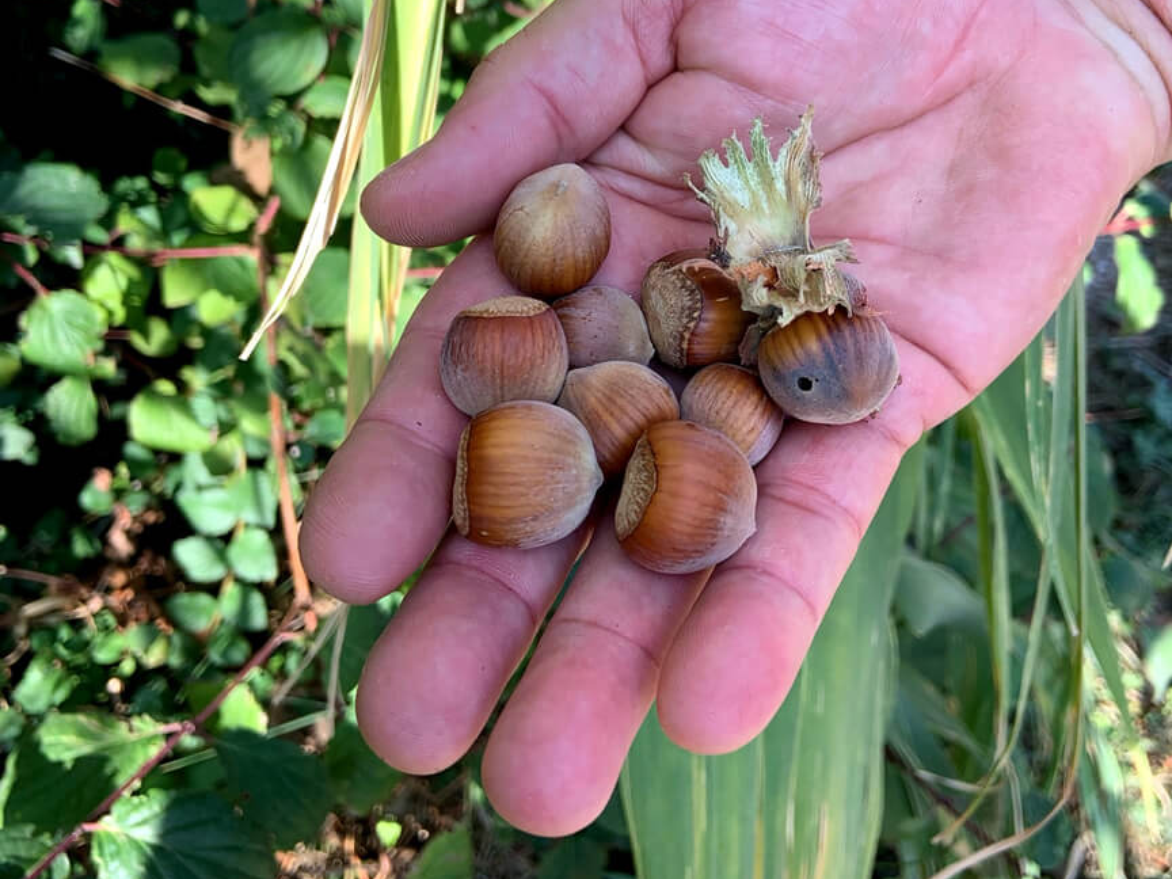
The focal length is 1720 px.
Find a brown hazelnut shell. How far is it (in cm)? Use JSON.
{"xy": [522, 475], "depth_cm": 24.4}
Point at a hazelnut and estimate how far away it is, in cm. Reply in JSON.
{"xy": [684, 499], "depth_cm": 24.0}
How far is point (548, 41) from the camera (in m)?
0.268
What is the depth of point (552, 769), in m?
0.224
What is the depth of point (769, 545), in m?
0.247
